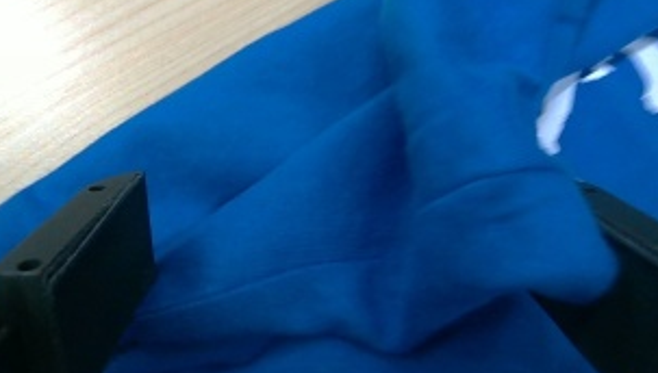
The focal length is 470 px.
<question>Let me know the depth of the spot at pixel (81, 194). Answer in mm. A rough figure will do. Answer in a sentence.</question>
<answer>The camera is 82 mm from the spot at pixel (81, 194).</answer>
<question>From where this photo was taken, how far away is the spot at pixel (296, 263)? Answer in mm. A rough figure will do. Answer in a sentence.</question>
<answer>That's 93 mm.</answer>
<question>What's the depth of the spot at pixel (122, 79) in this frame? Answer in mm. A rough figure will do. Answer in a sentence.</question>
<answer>The depth is 139 mm.</answer>
